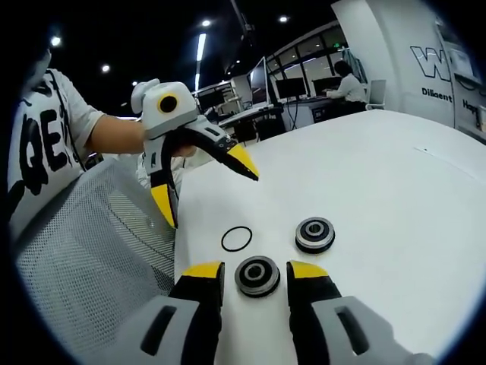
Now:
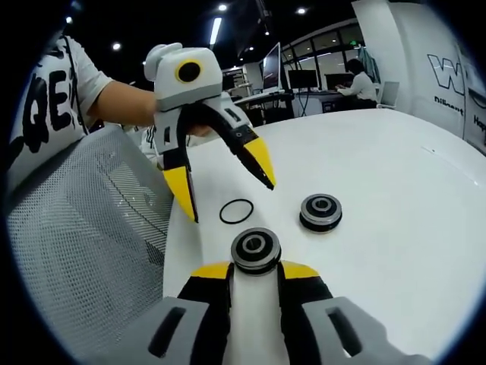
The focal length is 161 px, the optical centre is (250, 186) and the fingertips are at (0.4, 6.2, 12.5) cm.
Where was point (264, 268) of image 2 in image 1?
[266, 292]
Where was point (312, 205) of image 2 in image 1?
[306, 230]
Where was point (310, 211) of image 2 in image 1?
[305, 236]
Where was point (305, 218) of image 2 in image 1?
[300, 243]
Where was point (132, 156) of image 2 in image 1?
[131, 187]
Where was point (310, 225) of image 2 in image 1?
[305, 249]
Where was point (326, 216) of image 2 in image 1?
[319, 240]
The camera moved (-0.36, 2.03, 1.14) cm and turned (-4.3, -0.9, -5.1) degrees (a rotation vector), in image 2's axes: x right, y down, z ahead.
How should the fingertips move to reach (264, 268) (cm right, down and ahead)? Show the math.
In image 1: (266, 292)
Lens distortion: too large to triangulate
Depth: about 11.4 cm
Right of the camera: about 1.1 cm
Down from the camera: about 6.4 cm
Offset = (right, down, depth) - fingertips = (1.1, 6.4, 11.4) - (0.4, 6.2, 12.5) = (0.7, 0.2, -1.1) cm
Between the fingers? yes
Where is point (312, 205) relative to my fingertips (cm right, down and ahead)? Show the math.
In image 1: (306, 230)
Lens distortion: too large to triangulate
Depth: about 14.8 cm
Right of the camera: about 6.0 cm
Down from the camera: about 1.8 cm
Offset = (right, down, depth) - fingertips = (6.0, 1.8, 14.8) - (0.4, 6.2, 12.5) = (5.6, -4.4, 2.3) cm
Between the fingers? no
